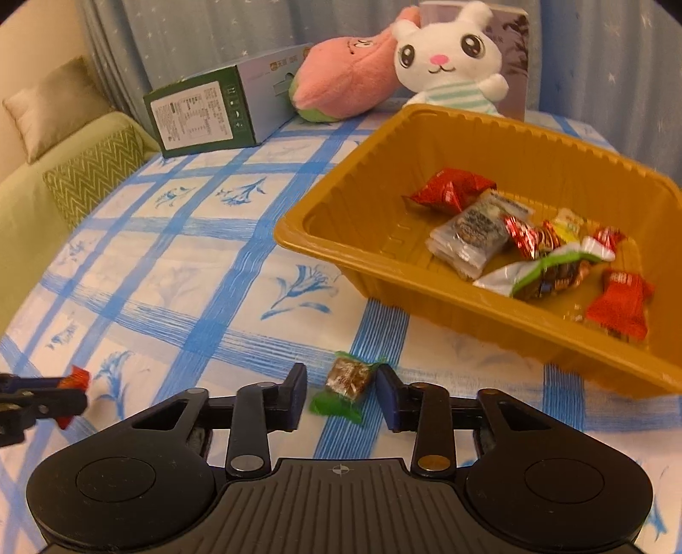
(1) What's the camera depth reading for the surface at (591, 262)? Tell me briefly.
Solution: The surface at (591, 262) sits 16.6 cm from the camera.
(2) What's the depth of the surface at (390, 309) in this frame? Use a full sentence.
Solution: The distance from the camera to the surface at (390, 309) is 20.0 cm.
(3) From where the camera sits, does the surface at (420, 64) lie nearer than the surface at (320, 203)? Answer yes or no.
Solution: no
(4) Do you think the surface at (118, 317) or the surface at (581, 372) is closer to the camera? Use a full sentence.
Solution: In the comparison between the surface at (118, 317) and the surface at (581, 372), the closer to the camera is the surface at (581, 372).
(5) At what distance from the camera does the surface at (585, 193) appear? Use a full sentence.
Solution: Seen from the camera, the surface at (585, 193) lies at a depth of 20.7 cm.
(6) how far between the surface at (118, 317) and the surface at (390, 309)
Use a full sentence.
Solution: Measured point to point, the surface at (118, 317) and the surface at (390, 309) are 22.8 cm apart.
